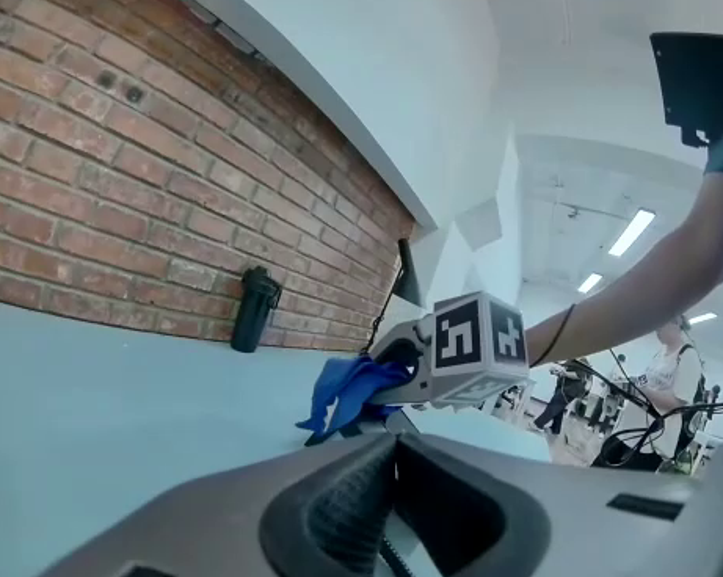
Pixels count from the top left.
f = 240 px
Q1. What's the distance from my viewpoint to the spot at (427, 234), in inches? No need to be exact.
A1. 43 inches.

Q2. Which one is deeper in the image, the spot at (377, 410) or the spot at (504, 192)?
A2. The spot at (504, 192).

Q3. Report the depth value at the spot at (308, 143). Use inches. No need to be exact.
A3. 25 inches.

